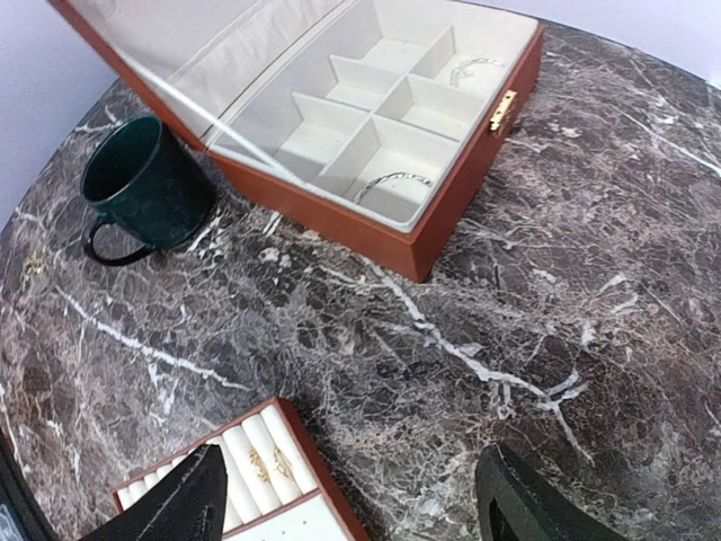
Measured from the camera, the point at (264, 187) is 25.7 cm away.
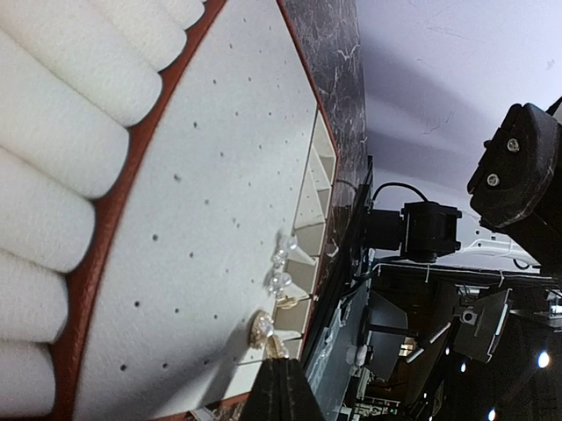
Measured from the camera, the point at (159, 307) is 6.3 cm away.
